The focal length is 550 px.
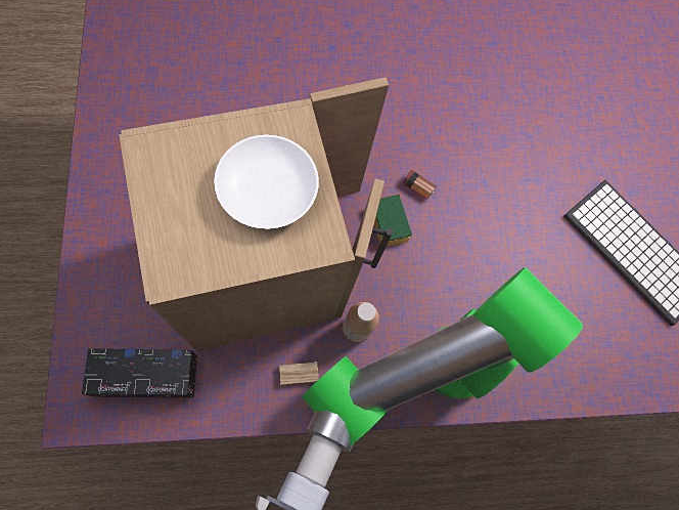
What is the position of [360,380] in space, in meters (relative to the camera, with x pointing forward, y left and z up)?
(0.863, -0.033, -0.198)

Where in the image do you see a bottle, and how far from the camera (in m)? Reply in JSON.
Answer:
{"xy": [360, 322], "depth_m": 0.910}

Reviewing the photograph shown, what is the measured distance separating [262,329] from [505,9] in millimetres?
953

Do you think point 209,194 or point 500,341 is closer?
point 209,194

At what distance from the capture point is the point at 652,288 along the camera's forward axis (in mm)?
1094

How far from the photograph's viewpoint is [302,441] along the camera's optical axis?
5.136ft

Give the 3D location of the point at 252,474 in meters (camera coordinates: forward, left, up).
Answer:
(1.526, 0.245, -0.615)

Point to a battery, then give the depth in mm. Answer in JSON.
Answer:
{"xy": [419, 184], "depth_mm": 1108}

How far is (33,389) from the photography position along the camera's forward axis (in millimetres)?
1550

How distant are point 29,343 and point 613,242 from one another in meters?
1.558

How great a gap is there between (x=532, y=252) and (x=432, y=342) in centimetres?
41.6

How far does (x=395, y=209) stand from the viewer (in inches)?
42.46

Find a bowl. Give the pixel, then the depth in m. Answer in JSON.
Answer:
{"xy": [266, 181], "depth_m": 0.721}

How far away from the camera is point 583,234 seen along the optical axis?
112.9cm

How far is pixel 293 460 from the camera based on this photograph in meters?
1.547

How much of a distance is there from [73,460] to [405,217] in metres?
1.152

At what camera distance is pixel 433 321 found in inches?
41.38

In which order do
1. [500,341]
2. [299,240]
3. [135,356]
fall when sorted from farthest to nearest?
[135,356] → [500,341] → [299,240]

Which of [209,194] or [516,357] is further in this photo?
[516,357]

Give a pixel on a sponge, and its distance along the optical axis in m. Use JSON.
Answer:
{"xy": [393, 219], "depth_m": 1.071}

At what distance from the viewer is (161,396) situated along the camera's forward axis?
0.946 m
